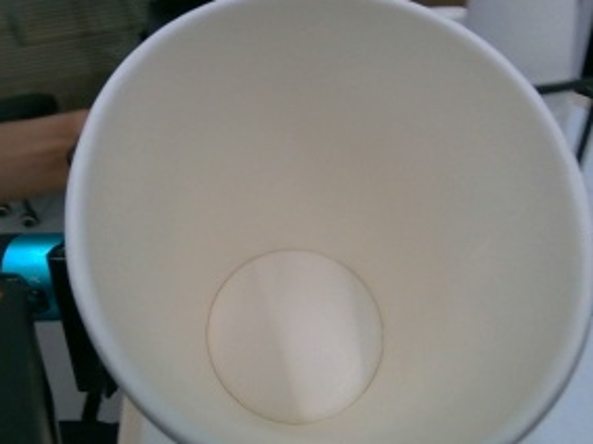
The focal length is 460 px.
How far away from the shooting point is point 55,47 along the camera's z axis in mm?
2601

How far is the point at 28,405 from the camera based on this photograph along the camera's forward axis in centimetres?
4.9

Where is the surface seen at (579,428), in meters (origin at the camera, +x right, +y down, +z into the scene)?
(0.136, 0.099, 0.225)

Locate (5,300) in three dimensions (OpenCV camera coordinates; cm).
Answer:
(-4.3, 1.2, 6.5)

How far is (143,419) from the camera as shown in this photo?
9.98 inches

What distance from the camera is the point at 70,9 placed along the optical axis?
255.1cm

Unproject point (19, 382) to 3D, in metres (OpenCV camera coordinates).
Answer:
(-0.033, 0.019, 0.052)

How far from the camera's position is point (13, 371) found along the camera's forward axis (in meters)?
0.05

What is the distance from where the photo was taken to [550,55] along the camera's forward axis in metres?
0.27

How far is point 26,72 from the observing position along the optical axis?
2592 mm

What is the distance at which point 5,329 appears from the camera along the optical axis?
2.35 inches

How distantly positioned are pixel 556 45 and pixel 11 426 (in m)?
0.31

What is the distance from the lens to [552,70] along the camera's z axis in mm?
271
